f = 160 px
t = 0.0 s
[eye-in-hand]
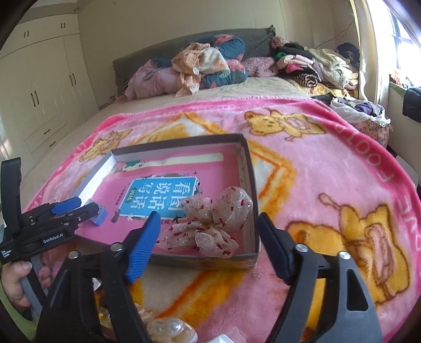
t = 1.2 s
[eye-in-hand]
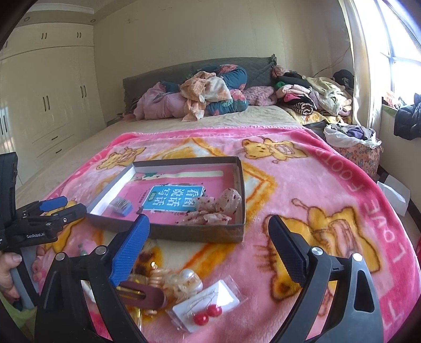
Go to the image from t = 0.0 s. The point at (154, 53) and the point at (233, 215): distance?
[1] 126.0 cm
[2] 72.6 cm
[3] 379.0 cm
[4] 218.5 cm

[4] 218.5 cm

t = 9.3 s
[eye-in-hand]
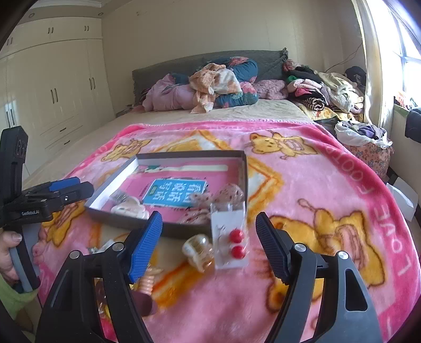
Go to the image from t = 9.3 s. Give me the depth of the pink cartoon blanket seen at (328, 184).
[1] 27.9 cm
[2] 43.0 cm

[1] 27.9 cm

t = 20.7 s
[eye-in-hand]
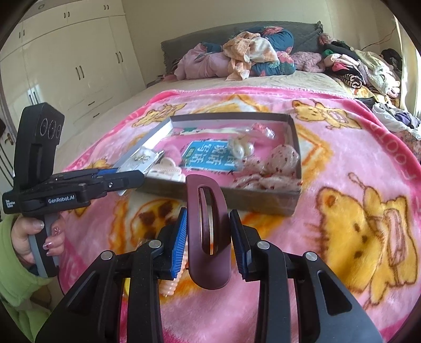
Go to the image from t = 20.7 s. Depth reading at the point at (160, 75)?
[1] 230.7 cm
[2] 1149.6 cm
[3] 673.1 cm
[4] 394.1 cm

[1] 230.7 cm

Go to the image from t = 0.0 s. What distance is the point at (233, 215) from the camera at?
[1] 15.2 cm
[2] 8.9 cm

[1] 15.2 cm

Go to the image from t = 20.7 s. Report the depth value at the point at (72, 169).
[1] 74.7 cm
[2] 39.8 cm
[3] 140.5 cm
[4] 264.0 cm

[2] 39.8 cm

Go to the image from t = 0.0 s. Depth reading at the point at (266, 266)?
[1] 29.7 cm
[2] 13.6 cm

[2] 13.6 cm

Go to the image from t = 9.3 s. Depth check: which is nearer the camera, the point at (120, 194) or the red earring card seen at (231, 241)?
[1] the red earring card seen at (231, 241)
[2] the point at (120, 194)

[1] the red earring card seen at (231, 241)

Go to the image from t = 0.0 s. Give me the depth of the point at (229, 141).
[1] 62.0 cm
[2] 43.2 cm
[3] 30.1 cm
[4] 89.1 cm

[3] 30.1 cm

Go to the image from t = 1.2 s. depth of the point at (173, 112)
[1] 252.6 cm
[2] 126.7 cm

[2] 126.7 cm

